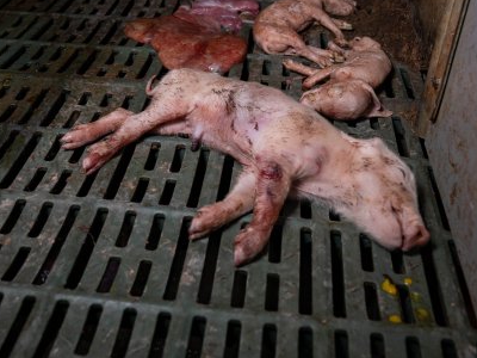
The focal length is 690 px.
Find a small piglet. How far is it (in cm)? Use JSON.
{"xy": [266, 158], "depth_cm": 61.7}
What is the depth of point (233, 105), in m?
0.674
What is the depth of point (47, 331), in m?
0.532
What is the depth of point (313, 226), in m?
0.610
